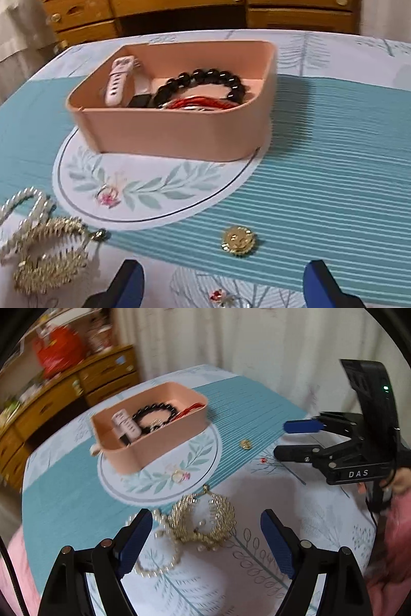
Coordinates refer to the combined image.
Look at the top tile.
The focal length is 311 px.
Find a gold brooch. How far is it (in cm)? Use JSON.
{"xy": [239, 240], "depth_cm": 18.2}
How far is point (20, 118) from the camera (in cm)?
35.0
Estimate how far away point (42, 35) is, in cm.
110.1
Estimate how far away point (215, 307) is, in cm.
16.0
